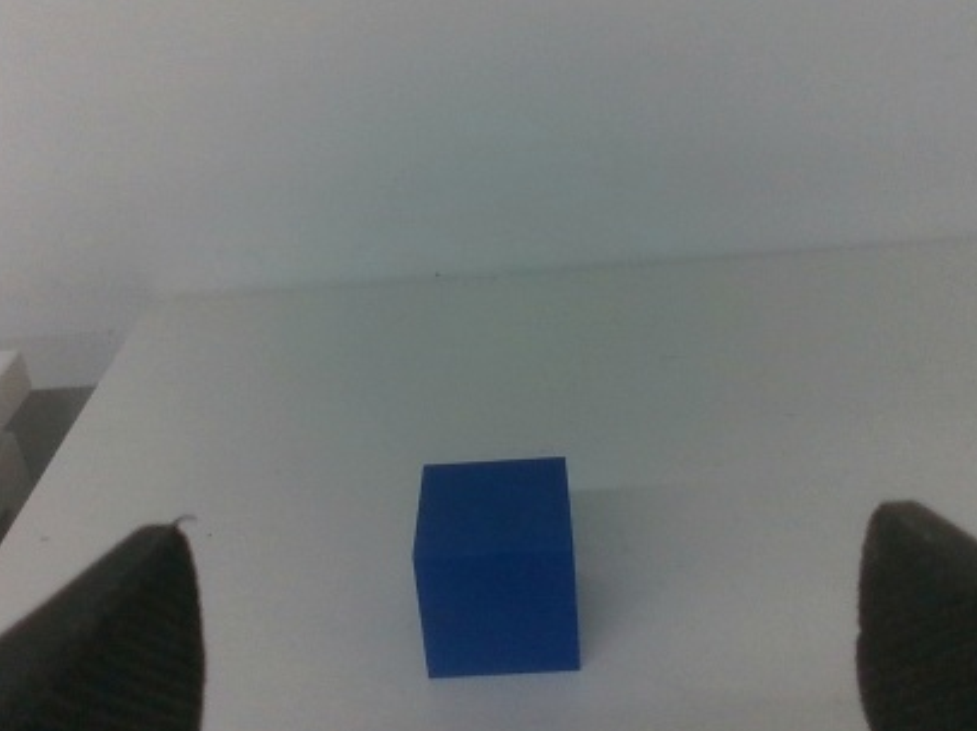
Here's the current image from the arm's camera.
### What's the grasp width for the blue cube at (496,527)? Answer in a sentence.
The width across the blue cube at (496,527) works out to 4.9 cm.

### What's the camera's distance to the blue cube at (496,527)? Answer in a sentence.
The estimated depth of the blue cube at (496,527) from the camera is 34.7 cm.

